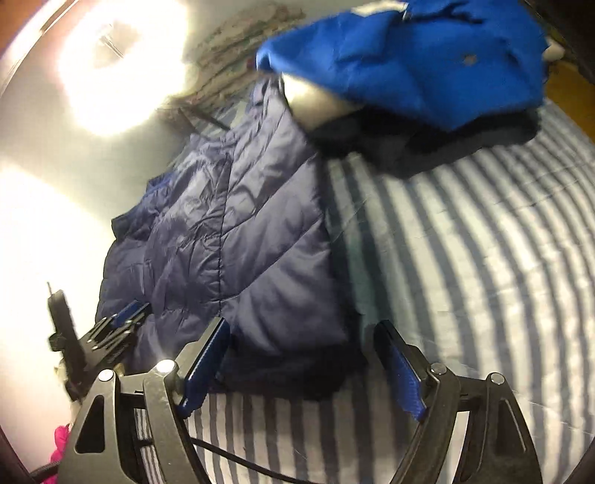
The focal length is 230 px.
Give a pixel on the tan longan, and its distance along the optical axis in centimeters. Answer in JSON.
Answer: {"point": null, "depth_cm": null}
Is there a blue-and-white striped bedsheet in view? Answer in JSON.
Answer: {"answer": true}
